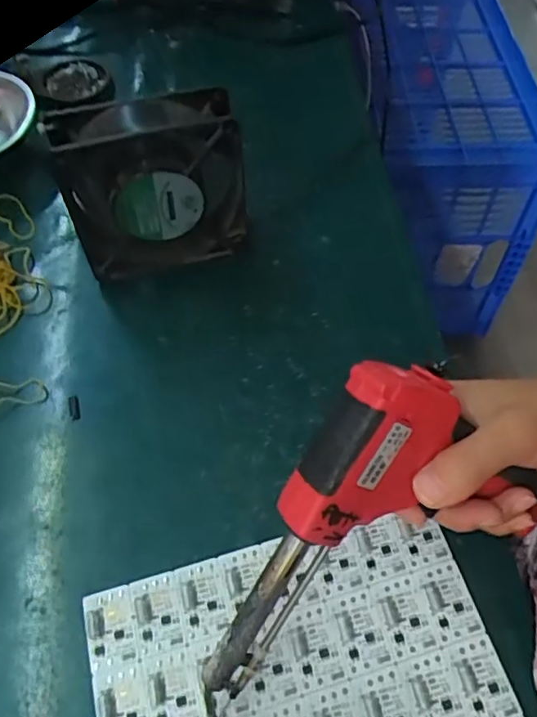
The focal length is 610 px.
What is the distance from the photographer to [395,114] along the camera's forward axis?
0.960 meters

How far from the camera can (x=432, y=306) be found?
1157 mm

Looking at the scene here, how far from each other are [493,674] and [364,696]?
0.221ft

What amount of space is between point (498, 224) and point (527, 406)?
2.615 feet

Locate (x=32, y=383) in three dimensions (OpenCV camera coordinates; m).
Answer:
(-0.160, 0.017, 0.414)

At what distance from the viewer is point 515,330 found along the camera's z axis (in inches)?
55.62

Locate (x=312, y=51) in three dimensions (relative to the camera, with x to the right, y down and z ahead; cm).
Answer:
(4.8, -33.3, 66.3)

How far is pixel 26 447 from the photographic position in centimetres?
39.2

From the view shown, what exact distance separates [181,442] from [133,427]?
34mm

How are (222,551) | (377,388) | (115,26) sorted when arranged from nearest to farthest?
(377,388) < (222,551) < (115,26)

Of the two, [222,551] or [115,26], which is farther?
[115,26]

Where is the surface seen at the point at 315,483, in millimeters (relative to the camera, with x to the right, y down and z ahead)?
(20, 54, 262)

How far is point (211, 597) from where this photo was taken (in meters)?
0.334

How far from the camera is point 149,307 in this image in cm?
47.6

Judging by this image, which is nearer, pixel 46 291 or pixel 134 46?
pixel 46 291

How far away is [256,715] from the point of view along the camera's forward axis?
0.304 metres

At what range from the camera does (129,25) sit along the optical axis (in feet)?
2.096

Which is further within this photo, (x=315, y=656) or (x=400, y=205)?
(x=400, y=205)

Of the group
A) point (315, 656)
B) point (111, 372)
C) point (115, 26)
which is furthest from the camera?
point (115, 26)

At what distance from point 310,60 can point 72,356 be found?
0.474 m

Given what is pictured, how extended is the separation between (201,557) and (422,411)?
163 mm

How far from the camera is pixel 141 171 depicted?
0.403m

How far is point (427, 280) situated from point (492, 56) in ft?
1.285
